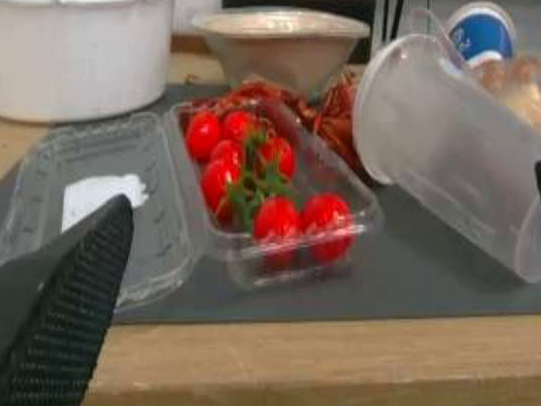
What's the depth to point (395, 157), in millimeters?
311mm
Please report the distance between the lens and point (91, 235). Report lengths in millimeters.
100mm
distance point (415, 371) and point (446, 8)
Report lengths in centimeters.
292.6cm
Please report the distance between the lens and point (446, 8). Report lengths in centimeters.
280.0cm
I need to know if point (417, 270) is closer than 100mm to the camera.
no
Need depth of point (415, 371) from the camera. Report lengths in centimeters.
20.7cm
